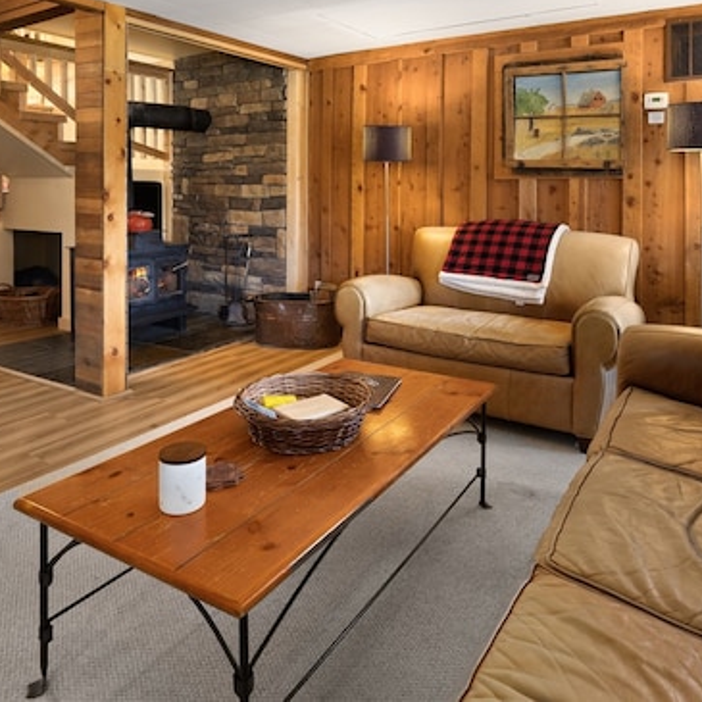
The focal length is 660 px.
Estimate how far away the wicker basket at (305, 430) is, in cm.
172.6
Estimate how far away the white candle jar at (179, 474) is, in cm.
140.1
